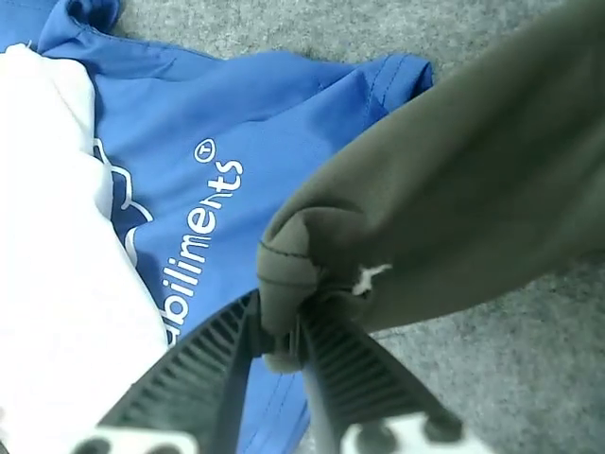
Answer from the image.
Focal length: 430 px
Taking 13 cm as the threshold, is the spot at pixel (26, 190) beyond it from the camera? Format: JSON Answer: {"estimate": true}
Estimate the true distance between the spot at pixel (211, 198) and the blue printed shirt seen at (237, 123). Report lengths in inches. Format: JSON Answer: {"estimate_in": 1.5}
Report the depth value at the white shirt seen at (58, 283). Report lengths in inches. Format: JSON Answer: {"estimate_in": 8.3}
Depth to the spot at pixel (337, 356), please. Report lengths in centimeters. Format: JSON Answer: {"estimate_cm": 10.1}
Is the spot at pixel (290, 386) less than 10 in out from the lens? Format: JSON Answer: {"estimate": true}
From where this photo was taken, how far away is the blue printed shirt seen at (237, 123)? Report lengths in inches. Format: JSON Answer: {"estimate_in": 8.1}
